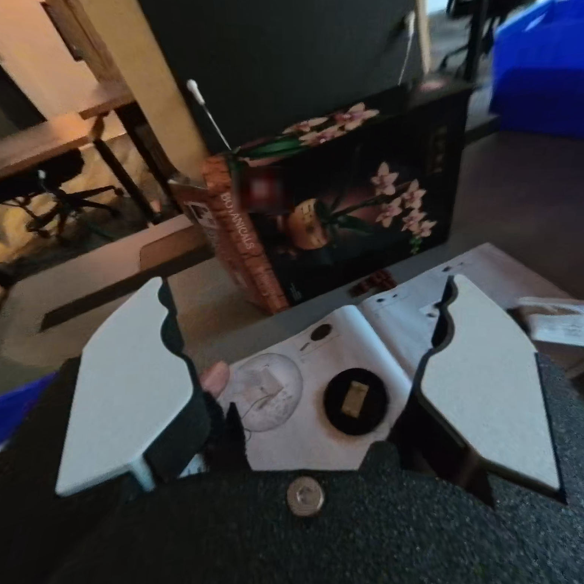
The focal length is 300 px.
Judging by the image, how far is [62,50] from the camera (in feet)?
16.39

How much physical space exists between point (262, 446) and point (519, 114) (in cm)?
66.0

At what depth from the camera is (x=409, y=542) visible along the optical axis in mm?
44

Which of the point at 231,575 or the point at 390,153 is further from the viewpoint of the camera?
the point at 390,153

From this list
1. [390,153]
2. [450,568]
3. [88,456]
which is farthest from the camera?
[390,153]

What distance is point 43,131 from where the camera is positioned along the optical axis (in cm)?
169.1

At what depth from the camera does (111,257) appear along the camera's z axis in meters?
0.60

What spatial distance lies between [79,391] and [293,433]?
24.9 centimetres

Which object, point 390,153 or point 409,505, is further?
point 390,153

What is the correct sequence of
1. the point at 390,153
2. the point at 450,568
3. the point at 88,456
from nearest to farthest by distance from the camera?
the point at 450,568 < the point at 88,456 < the point at 390,153

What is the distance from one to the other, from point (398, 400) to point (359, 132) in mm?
249

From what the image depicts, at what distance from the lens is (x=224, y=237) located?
12.25 inches

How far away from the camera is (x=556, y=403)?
0.07m

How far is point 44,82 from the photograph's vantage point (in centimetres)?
508.4

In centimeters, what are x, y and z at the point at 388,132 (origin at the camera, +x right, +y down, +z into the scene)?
(9.0, -14.8, 27.1)

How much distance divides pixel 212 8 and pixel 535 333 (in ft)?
1.42

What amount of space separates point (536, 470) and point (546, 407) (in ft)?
0.06

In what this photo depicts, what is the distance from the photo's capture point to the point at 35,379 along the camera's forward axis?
1.427ft

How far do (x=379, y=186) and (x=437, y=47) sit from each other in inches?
157.35

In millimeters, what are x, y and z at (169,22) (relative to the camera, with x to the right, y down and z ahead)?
(-116, -258, 288)

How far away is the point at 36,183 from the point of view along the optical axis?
4.991ft

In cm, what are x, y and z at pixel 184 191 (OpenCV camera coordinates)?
(-10.1, -9.6, 28.8)
